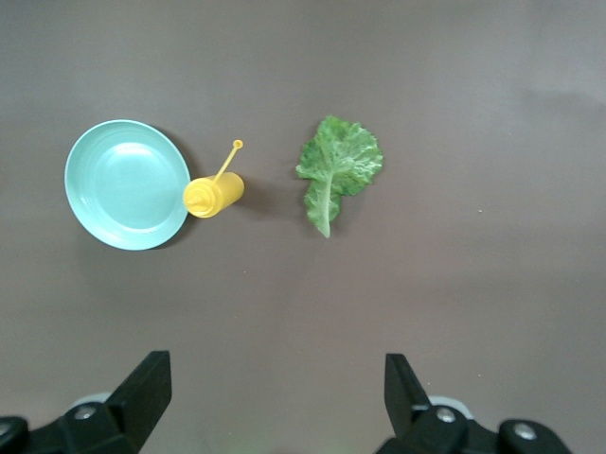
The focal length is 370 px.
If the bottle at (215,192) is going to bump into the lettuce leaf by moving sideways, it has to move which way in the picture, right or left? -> Right.
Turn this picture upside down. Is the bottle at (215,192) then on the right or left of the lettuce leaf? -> Right.
